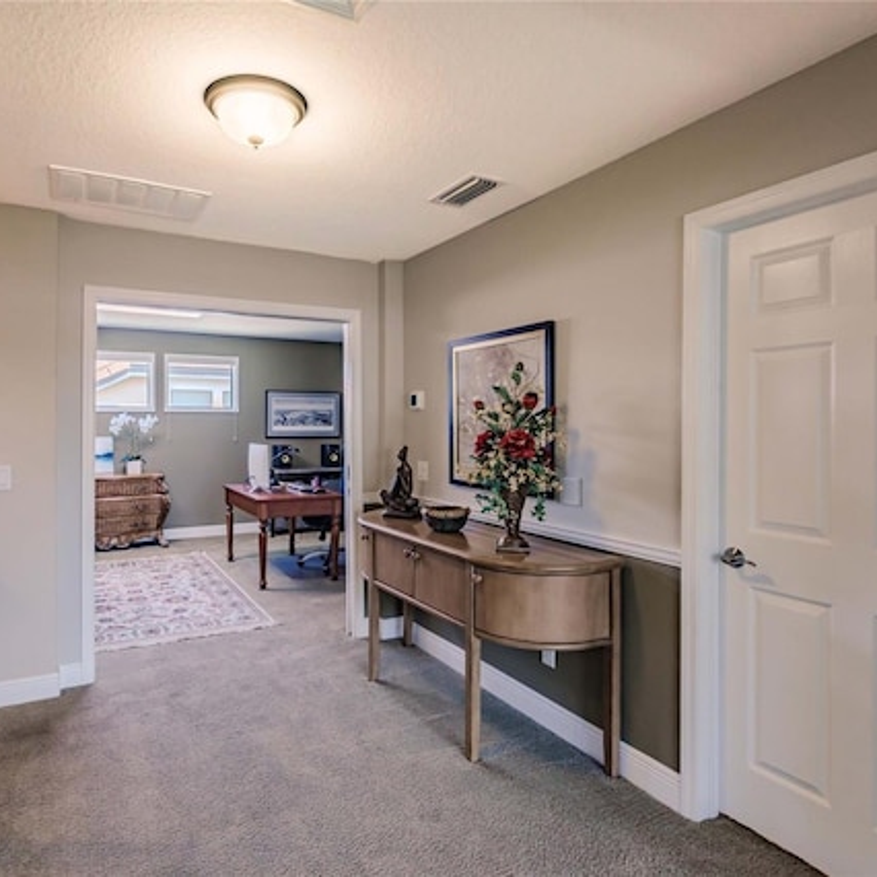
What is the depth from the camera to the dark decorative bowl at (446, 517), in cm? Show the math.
Edges: (423, 516), (468, 519)
True size across the view ~ 22.4 cm
Size in the image = sqrt((468 - 423)**2 + (519 - 516)**2) = 45 px
Focal length ~ 620 px
Depth = focal length * true size / size in the image = 620 * 22.4 / 45 = 308.6 cm
